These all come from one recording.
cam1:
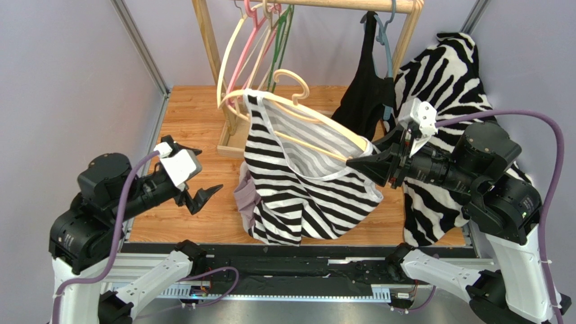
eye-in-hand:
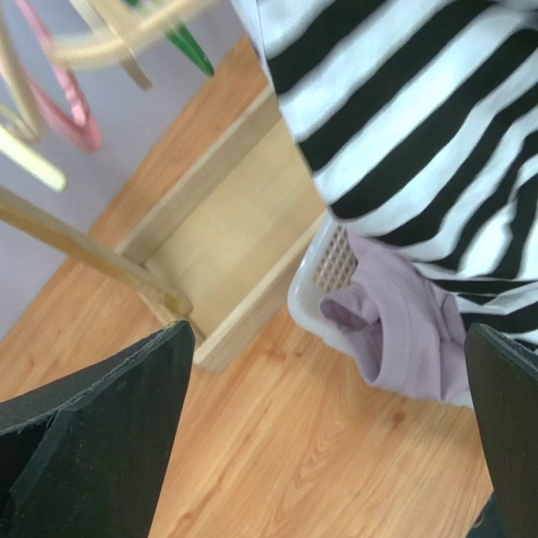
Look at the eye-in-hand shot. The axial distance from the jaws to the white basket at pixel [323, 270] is 25.6 centimeters.
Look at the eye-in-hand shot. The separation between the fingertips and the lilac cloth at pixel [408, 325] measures 25.7 centimeters.
